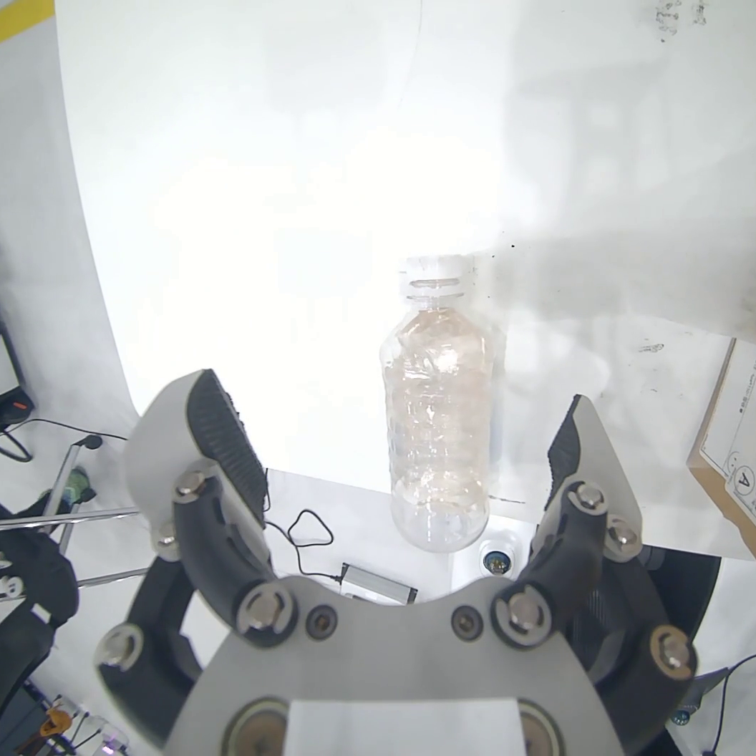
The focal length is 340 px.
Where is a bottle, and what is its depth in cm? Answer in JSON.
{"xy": [437, 358], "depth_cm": 19.2}
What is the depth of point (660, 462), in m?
0.221
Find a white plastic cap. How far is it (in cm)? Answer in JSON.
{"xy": [450, 282], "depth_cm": 17.4}
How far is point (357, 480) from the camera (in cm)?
29.4
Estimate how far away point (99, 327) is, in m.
1.171
